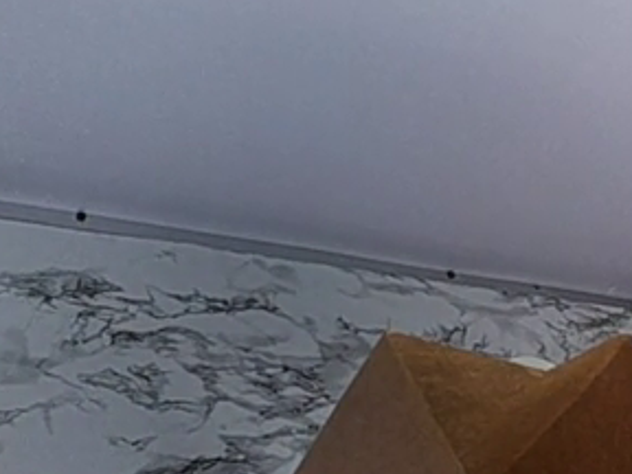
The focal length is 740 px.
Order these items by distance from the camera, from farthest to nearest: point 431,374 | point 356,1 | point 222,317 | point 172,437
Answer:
1. point 222,317
2. point 356,1
3. point 172,437
4. point 431,374

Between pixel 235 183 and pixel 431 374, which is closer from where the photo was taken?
pixel 431 374

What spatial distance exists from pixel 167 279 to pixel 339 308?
166 mm

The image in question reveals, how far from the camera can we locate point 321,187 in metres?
0.720

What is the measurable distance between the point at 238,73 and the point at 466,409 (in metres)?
0.435

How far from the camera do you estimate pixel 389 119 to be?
679 millimetres

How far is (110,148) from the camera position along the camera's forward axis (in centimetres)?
64.3

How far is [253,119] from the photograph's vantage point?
2.144ft

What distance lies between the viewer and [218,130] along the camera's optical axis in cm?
65.3

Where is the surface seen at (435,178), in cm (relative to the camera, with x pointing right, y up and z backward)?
(12.0, 5.9, -74.2)

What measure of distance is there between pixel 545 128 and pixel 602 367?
0.490m

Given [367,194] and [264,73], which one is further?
[367,194]

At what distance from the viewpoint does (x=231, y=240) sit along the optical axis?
712 mm

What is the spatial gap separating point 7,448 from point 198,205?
12.10 inches

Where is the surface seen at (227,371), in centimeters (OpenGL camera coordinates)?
(-7.3, -10.7, -59.3)

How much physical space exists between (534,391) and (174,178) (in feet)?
1.589

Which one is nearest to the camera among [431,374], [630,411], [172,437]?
[431,374]

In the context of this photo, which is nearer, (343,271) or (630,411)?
(630,411)

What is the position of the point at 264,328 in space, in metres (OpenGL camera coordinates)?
(-0.046, -0.079, -0.645)

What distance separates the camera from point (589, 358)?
266 millimetres

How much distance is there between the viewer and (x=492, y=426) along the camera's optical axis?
26.6 cm

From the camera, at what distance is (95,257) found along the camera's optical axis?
2.061 feet

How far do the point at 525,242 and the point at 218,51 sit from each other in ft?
1.417
